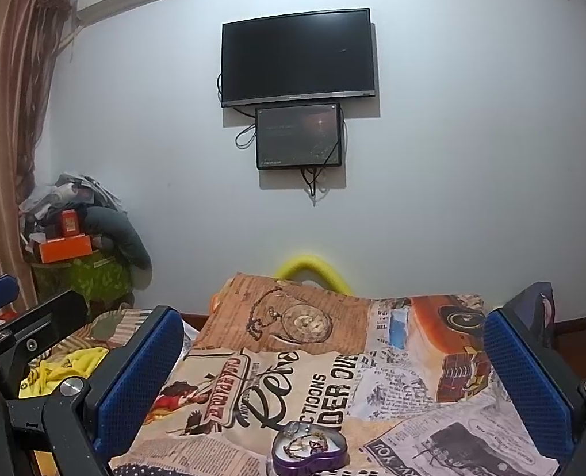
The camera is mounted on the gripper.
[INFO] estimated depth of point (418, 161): 154 centimetres.
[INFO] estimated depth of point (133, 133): 179 centimetres.
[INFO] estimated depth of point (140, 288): 198 centimetres.
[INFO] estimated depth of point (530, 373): 7 centimetres.
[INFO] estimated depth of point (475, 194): 152 centimetres.
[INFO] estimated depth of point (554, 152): 138 centimetres.
